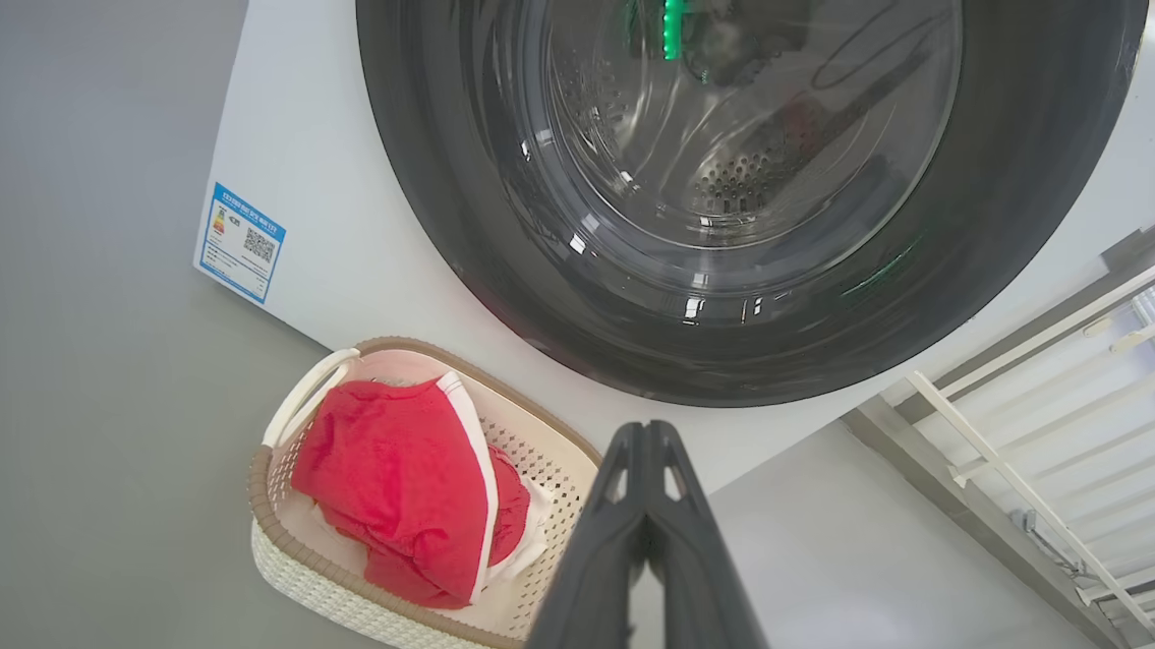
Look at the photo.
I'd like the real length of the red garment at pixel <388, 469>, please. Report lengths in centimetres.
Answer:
19.5
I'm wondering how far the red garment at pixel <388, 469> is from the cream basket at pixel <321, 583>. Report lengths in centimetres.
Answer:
9.7
